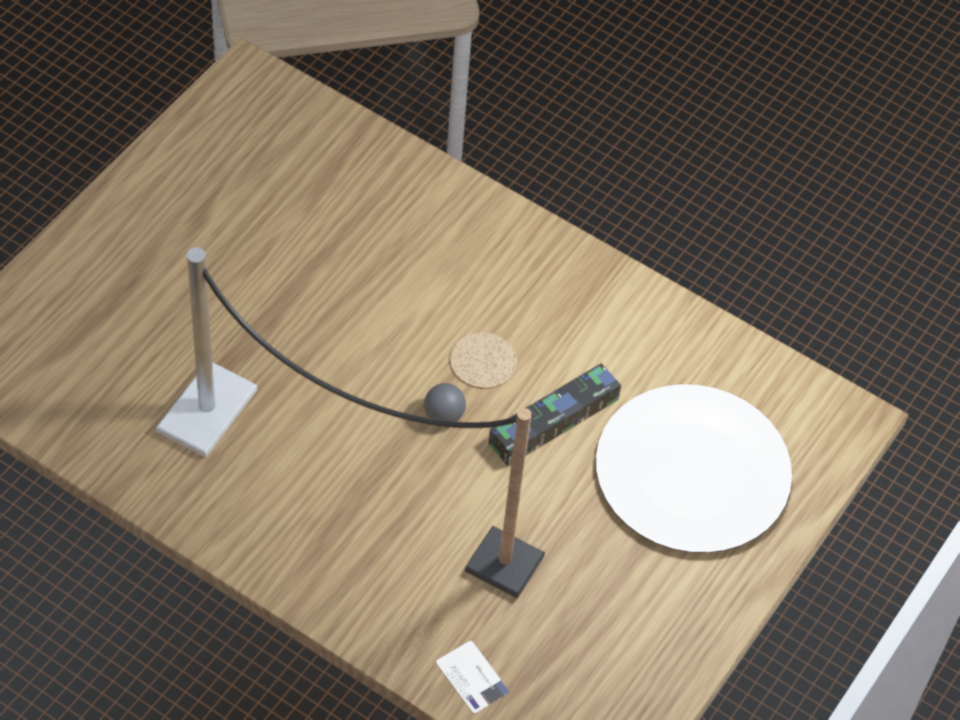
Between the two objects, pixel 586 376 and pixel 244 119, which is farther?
pixel 244 119

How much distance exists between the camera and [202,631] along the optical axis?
384.2 centimetres

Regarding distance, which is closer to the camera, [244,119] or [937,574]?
[937,574]

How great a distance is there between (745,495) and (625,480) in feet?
0.527

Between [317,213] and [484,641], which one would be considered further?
[317,213]

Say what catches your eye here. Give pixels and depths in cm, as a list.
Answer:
- card (472, 677): 293.0 cm
- plate (693, 468): 312.0 cm

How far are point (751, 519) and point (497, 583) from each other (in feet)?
1.154

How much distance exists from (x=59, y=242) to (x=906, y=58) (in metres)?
2.036

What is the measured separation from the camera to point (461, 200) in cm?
336.2

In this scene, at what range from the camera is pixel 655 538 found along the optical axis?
3043mm

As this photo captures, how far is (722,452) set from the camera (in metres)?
3.137

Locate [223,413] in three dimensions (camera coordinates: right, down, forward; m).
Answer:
(-0.342, 0.071, 3.115)

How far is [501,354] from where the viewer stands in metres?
3.208

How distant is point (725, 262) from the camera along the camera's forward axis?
4.336 metres

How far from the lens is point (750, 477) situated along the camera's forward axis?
10.225 ft

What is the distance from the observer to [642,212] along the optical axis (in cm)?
439.2

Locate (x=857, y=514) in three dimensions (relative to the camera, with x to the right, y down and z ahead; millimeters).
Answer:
(653, 267, 4041)

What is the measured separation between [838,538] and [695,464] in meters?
0.960
